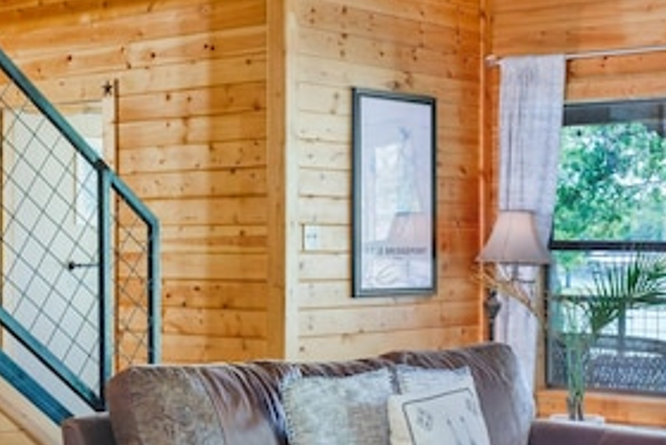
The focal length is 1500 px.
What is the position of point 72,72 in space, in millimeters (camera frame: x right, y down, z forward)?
(-1226, -706, 7060)

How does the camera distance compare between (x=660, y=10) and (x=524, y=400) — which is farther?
(x=660, y=10)

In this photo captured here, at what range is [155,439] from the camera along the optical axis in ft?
13.1

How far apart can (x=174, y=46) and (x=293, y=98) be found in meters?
0.73

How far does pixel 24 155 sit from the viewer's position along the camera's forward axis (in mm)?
7691

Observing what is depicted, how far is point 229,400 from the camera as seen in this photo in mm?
4207

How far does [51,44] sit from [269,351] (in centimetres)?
204

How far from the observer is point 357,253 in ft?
21.4

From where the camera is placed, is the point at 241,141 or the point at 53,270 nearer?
the point at 241,141

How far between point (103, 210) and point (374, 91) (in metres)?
1.92

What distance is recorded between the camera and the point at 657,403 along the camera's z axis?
6830 mm

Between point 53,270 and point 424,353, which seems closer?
point 424,353

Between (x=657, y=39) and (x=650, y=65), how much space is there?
120 mm

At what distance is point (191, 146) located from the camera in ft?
21.5

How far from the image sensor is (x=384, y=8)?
264 inches

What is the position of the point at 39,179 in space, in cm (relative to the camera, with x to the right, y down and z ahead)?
(-153, -23, 778)

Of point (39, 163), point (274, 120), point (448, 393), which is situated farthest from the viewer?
point (39, 163)

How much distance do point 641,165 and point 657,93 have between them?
0.33 m

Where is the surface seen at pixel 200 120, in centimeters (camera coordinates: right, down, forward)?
(-57, -44, 651)

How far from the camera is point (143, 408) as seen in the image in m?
4.04

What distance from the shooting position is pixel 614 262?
6.99m

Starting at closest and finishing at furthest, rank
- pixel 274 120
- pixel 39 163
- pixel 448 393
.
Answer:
pixel 448 393
pixel 274 120
pixel 39 163

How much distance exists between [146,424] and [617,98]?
11.9 feet
